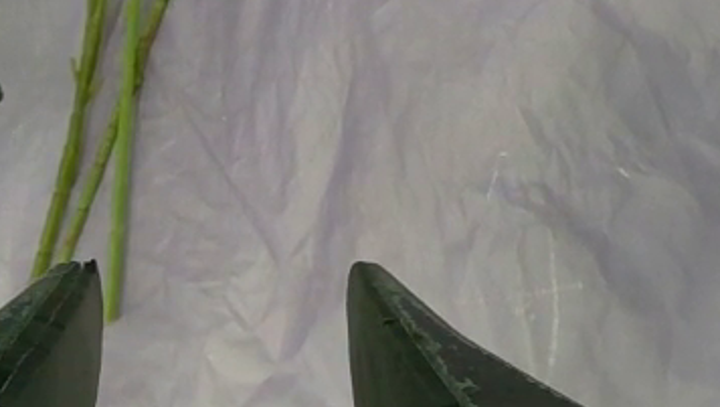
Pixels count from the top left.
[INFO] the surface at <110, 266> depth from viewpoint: 36.3 centimeters.
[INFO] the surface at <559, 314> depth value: 26.0 centimeters.
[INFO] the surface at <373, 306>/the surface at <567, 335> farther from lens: The surface at <567, 335>.
